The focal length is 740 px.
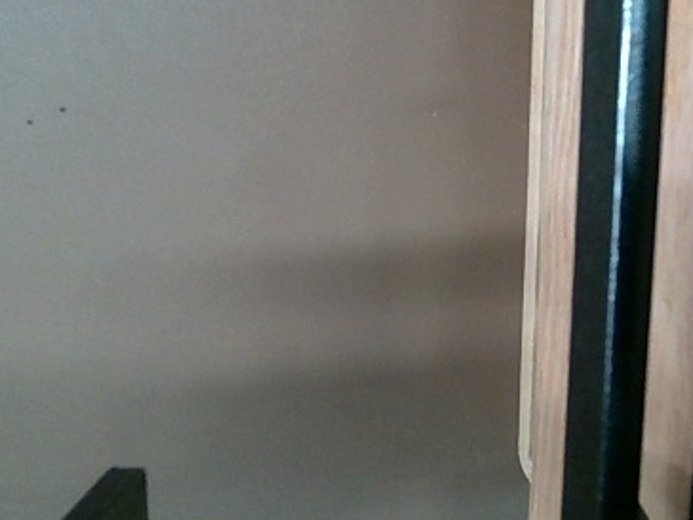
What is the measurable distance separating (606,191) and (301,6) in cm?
25.4

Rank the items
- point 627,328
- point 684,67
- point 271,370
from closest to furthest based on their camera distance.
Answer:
point 627,328 < point 684,67 < point 271,370

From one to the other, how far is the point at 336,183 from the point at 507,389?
14.4 centimetres

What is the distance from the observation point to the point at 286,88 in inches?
13.12

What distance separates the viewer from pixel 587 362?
109 mm

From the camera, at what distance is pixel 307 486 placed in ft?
1.255

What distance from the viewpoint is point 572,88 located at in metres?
0.169

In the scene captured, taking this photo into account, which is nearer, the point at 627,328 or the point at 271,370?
the point at 627,328

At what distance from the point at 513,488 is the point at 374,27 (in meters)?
0.255

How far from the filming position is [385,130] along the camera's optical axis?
1.134 feet

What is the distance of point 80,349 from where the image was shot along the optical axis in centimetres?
34.7

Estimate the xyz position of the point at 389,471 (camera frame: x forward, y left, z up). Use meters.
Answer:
(0.389, -0.023, -0.109)

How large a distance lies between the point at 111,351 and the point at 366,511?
15.3cm

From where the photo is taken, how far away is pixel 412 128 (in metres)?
0.348

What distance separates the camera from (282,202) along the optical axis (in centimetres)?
34.6

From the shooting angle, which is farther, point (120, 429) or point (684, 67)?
point (120, 429)

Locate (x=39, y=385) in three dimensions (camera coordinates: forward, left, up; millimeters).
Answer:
(347, 136, -56)
